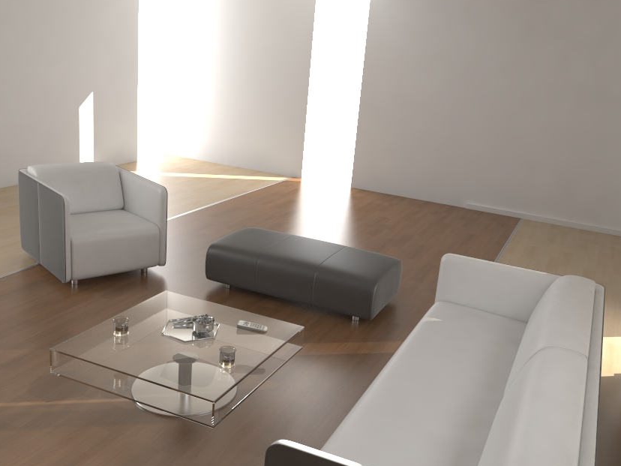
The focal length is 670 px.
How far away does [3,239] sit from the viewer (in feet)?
18.0

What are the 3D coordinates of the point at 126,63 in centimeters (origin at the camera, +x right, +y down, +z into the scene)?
(-230, -212, 841)

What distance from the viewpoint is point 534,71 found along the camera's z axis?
288 inches

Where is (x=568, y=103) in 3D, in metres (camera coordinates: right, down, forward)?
(2.84, -1.42, 7.24)

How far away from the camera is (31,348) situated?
12.3ft

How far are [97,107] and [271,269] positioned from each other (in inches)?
179

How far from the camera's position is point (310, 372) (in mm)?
3739

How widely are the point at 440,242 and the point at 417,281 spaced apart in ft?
4.13

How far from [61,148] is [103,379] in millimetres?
5176

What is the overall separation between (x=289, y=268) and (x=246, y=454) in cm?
171

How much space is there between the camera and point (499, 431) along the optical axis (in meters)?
2.25

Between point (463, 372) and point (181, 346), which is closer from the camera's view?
point (463, 372)

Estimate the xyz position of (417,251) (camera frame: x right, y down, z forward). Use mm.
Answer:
(989, 167, 6121)

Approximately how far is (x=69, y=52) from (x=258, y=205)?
2.74m

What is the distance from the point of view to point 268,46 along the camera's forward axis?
8.56 m

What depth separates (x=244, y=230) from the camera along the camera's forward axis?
5.10 m

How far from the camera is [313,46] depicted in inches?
329

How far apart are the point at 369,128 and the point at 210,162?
238cm

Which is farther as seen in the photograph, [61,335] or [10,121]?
[10,121]

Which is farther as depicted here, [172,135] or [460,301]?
[172,135]

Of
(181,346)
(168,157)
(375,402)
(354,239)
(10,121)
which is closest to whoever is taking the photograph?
(375,402)

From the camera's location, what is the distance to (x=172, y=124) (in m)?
9.43

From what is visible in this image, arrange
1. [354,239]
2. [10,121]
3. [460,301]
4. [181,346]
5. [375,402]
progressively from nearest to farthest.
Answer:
[375,402] → [181,346] → [460,301] → [354,239] → [10,121]
